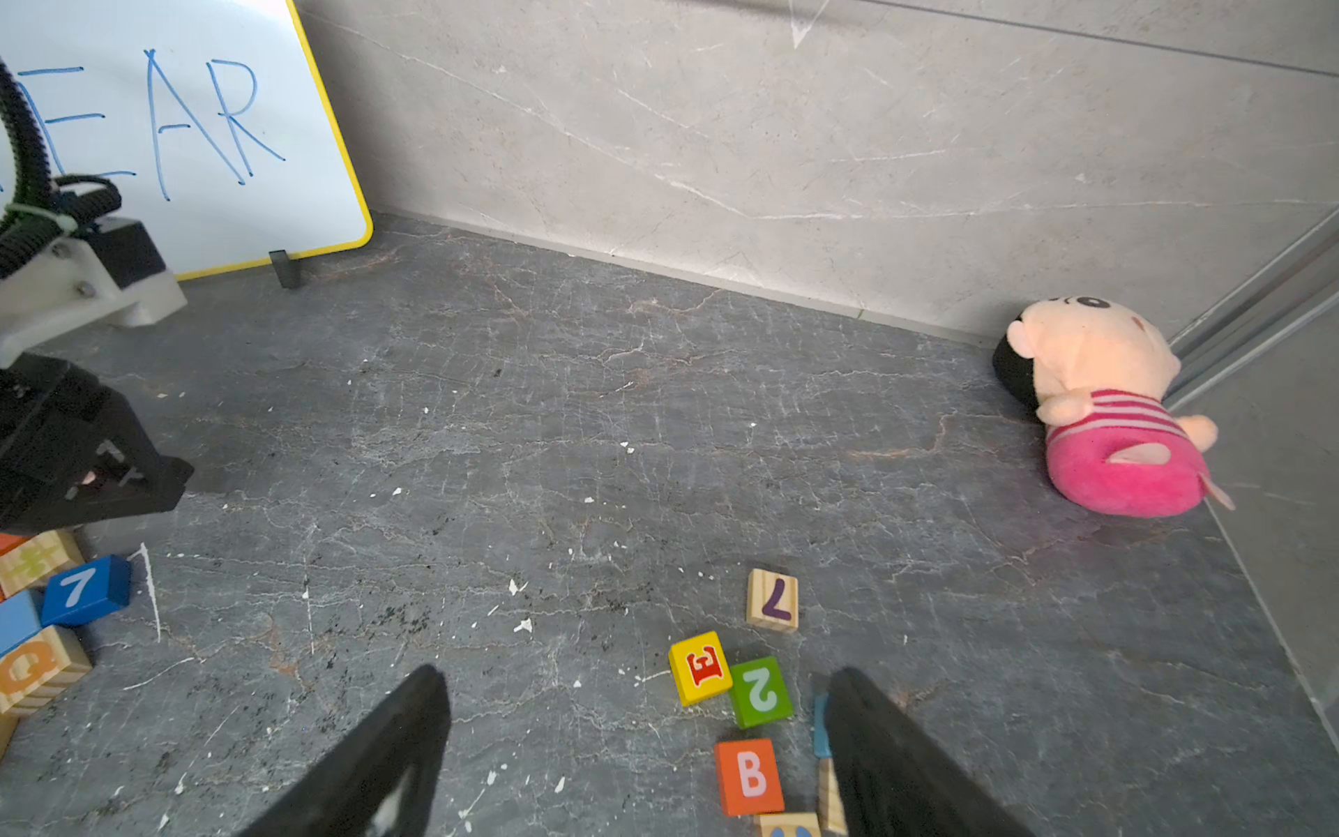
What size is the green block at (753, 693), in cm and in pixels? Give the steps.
Physical span ~ 3.3 cm
Edge pixels: (730, 699), (785, 685)
Span in pixels = sqrt((785 - 730)**2 + (699 - 685)**2) = 57 px
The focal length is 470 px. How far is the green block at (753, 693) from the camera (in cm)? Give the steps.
Distance from the camera = focal length * physical span / span in pixels = 470 * 3.3 / 57 = 27.2 cm
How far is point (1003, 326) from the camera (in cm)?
49.9
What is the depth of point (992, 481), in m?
0.382
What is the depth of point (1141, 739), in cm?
28.3
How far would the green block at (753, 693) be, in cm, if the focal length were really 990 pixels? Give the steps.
Distance from the camera = focal length * physical span / span in pixels = 990 * 3.3 / 57 = 57.3 cm
